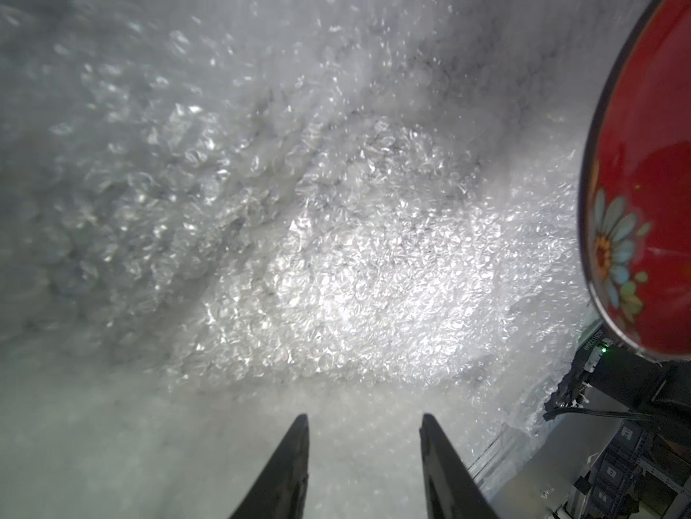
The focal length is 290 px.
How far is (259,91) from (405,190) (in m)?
0.081

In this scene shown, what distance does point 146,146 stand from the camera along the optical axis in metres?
0.098

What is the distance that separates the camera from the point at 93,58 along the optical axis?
87 mm

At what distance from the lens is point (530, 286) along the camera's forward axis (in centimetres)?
25.3

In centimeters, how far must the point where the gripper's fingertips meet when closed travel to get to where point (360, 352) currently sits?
8.0

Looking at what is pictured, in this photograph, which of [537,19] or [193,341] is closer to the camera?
[193,341]

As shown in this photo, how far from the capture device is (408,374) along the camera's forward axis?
0.669 feet

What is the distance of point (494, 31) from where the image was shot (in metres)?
0.151

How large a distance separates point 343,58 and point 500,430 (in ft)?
1.230

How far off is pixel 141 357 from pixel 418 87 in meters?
0.163

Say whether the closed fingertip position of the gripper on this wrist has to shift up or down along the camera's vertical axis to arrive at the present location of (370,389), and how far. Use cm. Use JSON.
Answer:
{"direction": "down", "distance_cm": 2.8}

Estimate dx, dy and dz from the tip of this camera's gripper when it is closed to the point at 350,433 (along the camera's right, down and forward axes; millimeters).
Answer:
(-1, 56, 97)

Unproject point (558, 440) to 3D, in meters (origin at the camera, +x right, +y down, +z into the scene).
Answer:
(0.342, 0.271, 0.442)

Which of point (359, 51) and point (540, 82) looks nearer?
point (359, 51)

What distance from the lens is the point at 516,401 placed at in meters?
0.322

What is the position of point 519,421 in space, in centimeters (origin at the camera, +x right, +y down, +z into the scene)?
(21.4, 18.6, 34.2)

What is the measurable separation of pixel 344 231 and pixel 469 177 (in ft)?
0.290

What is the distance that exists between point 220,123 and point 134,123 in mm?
25

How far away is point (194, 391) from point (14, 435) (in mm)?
54

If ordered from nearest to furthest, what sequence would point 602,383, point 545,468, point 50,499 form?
point 50,499 → point 602,383 → point 545,468

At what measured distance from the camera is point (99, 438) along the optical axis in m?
0.118

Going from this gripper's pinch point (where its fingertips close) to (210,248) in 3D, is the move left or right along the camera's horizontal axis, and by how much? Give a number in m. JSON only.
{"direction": "left", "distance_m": 0.058}

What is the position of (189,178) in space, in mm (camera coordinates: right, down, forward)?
(-55, -27, 107)

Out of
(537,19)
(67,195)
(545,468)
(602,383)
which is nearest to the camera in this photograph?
(67,195)

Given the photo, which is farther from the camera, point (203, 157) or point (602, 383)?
point (602, 383)

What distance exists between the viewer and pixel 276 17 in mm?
104

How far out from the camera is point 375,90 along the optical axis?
0.129 m
